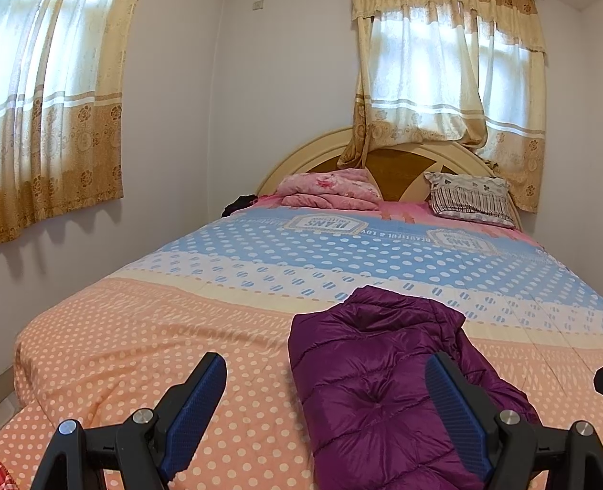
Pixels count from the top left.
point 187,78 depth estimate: 1.79 m
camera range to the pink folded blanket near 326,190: 1.56 m
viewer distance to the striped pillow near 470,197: 1.55 m
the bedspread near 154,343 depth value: 0.43 m
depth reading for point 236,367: 0.39 m
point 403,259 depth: 0.85 m
